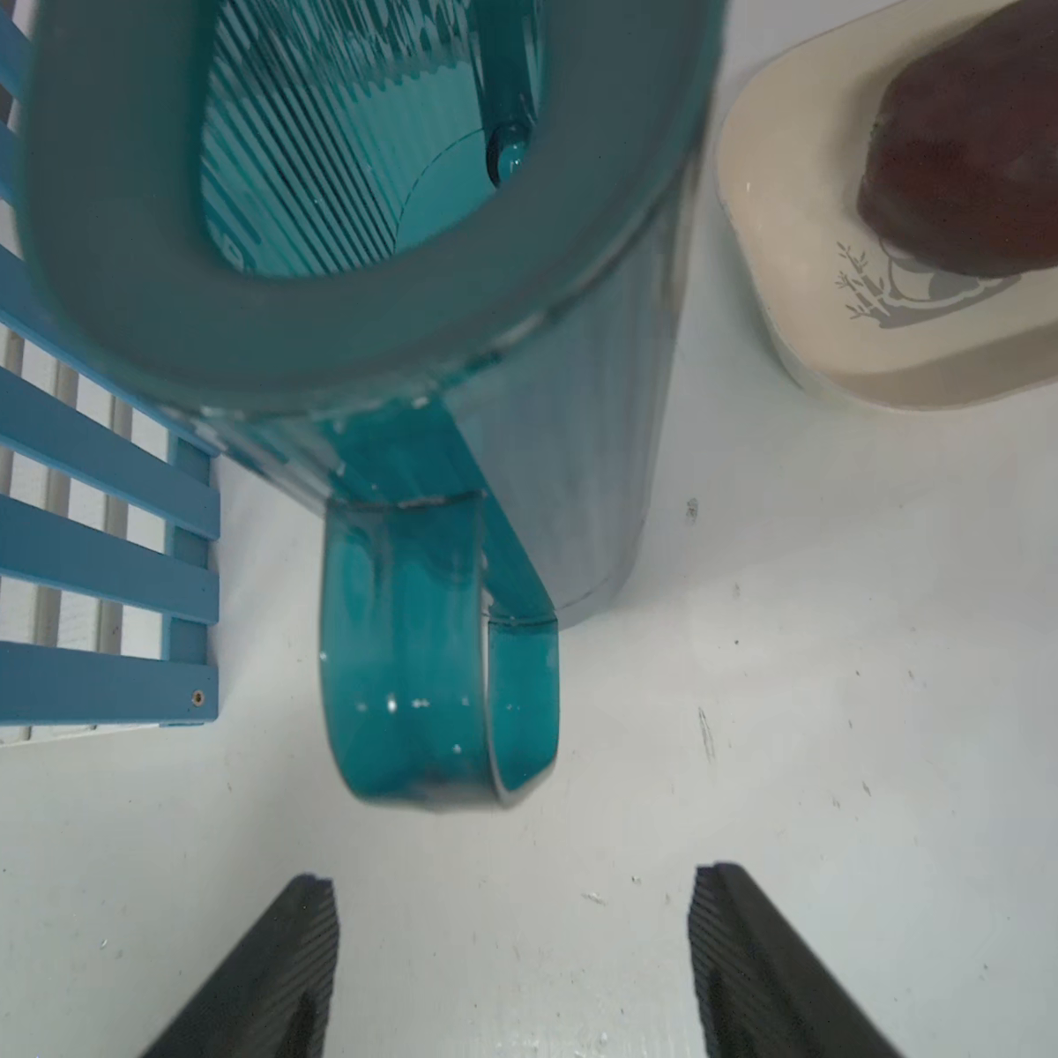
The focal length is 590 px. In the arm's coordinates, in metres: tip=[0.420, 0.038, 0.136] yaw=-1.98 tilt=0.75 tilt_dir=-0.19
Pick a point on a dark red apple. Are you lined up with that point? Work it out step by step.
Dark red apple: pixel (1033, 137)
Where the gripper would land if lowered vertically: (521, 793)
Error right in the picture ≈ 0.161 m
Error up in the picture ≈ 0.180 m
Picture right, in the arm's axes = (cos(yaw), sin(yaw)) = (cos(-1.98), sin(-1.98)) = (-0.398, -0.917)
Picture up, in the arm's axes = (-sin(yaw), cos(yaw)) = (0.917, -0.398)
Move = error right · picture right + error up · picture up = 0.161 · (-0.398, -0.917) + 0.180 · (0.917, -0.398) = (0.101, -0.219) m
New position = tip + move = (0.420, 0.038) + (0.101, -0.219) = (0.521, -0.181) m
Length of the move = √(0.101² + (-0.219)²) = 0.241 m
Lined up (within 0.02 m)? 0.241 ≥ 0.02, so no
